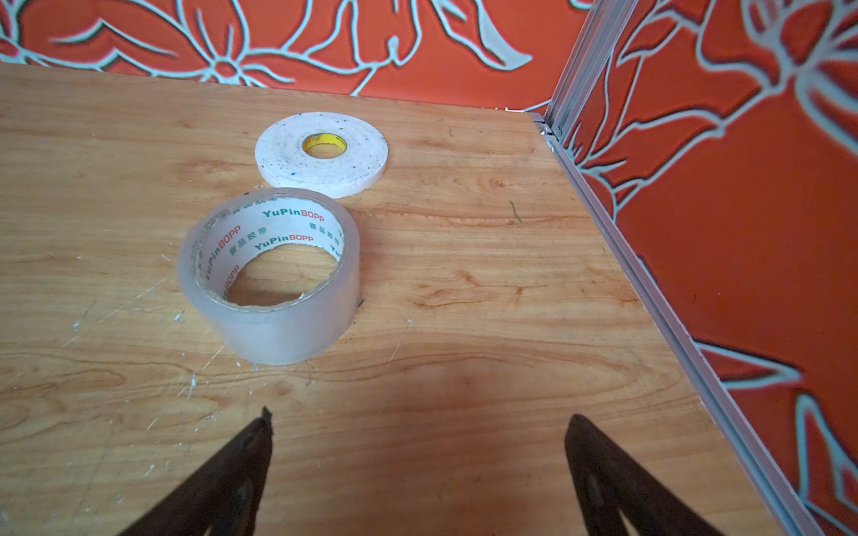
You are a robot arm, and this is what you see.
The remaining forward travel before the fingers are even with the flat white tape roll at 278,153 is 9.3 inches.
Before approaching the flat white tape roll at 278,153, the arm must first move 5.4 inches left and 1.8 inches up.
